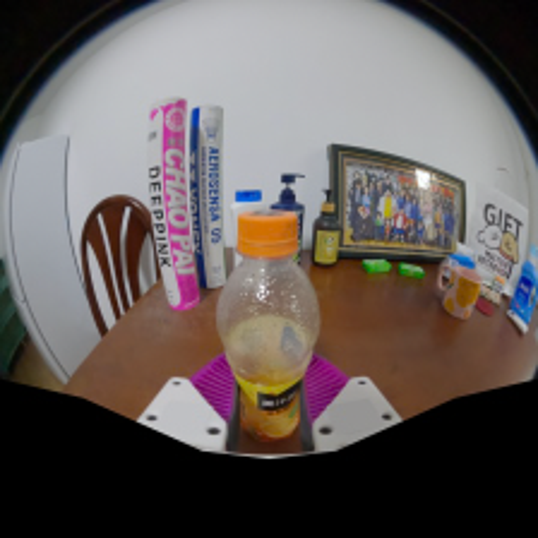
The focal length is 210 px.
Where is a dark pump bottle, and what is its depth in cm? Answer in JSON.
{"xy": [289, 205], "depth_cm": 45.5}
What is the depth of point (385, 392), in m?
0.205
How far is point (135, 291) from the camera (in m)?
0.622
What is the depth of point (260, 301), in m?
0.087
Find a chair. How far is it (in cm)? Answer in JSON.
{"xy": [111, 253], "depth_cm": 55.9}
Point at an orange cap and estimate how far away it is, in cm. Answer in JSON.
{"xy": [265, 234], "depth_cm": 8.2}
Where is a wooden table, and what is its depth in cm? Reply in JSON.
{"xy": [397, 325], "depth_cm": 33.0}
